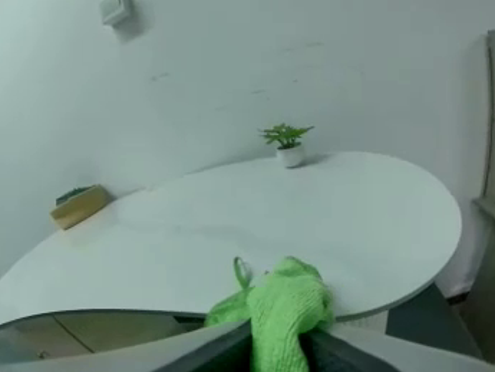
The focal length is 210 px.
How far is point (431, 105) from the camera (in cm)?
54.2
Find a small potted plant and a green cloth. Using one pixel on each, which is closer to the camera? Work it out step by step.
Small potted plant: at (290, 150), depth: about 43.3 cm
Green cloth: at (290, 300), depth: about 9.5 cm
Depths: 9.5 < 43.3
Closer: green cloth
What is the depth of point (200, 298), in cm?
19.3
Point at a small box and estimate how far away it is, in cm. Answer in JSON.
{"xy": [86, 204], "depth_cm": 62.7}
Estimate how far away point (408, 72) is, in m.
0.503
